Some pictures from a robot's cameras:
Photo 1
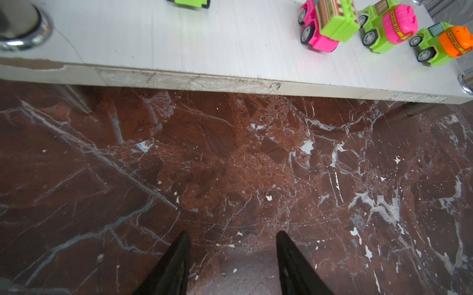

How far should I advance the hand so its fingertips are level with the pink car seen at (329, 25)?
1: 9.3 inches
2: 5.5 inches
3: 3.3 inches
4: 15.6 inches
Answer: 3
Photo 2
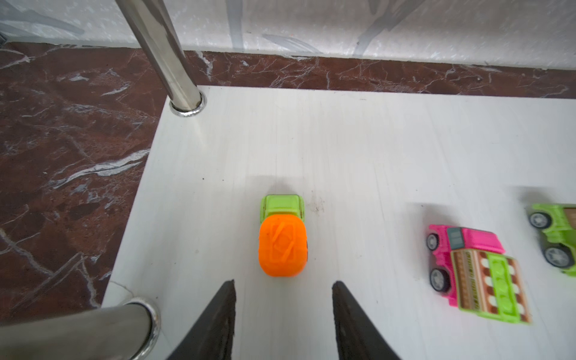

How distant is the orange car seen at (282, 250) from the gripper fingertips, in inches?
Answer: 0.8 inches.
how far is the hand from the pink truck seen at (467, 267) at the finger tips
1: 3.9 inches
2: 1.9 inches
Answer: 1
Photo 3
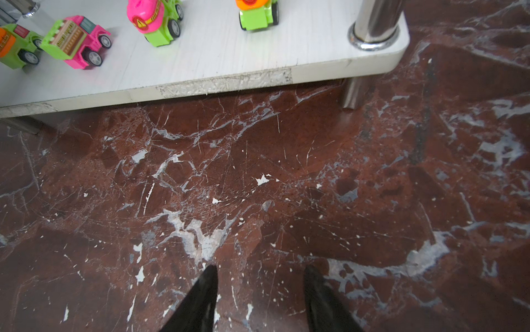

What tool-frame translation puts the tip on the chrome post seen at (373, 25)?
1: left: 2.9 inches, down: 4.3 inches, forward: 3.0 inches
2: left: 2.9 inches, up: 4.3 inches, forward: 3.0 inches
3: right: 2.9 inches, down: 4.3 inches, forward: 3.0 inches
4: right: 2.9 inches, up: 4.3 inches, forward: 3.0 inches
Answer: 4
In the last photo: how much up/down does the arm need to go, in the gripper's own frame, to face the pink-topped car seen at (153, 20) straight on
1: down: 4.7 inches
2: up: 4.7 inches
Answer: 2
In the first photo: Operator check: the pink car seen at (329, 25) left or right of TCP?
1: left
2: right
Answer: 2
